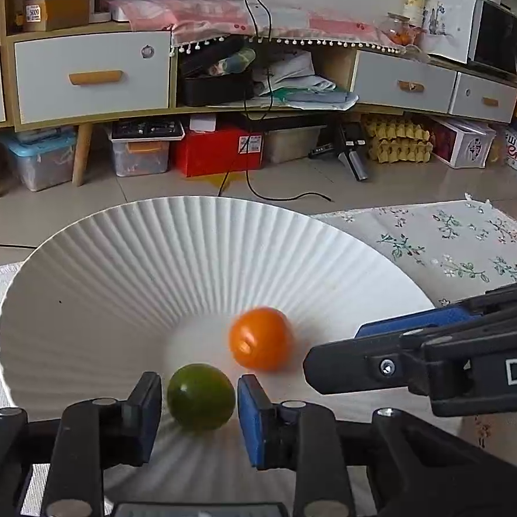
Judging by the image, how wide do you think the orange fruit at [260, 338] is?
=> About 1.2 in
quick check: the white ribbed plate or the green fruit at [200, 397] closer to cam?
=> The green fruit
